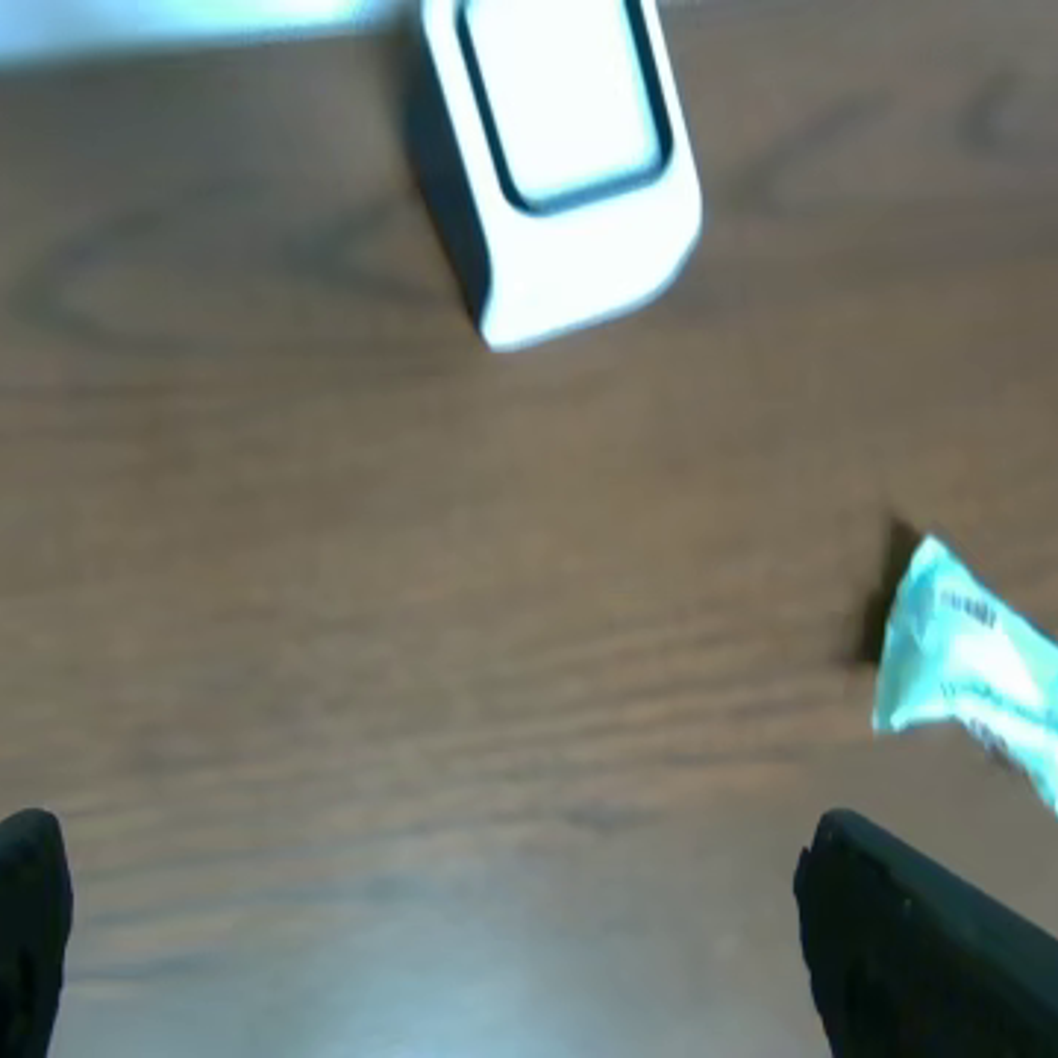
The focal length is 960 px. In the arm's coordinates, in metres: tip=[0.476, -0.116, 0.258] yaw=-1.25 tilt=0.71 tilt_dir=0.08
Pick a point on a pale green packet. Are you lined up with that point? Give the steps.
Pale green packet: pixel (971, 671)
Where the gripper would land if it went straight down: (277, 780)
Offset right in the picture ~ 0.256 m
Offset up in the picture ~ 0.041 m
Picture right, in the arm's axes = (cos(yaw), sin(yaw)) = (cos(-1.25), sin(-1.25)) = (0.315, -0.949)
Picture up, in the arm's axes = (-sin(yaw), cos(yaw)) = (0.949, 0.315)
Move = offset right * picture right + offset up * picture up = 0.256 * (0.315, -0.949) + 0.041 * (0.949, 0.315) = (0.120, -0.230) m
New position = tip + move = (0.476, -0.116) + (0.120, -0.230) = (0.596, -0.346) m
Length of the move = sqrt(0.120**2 + (-0.230)**2) = 0.259 m
Lined up (within 0.02 m)? 0.259 >= 0.02, so no
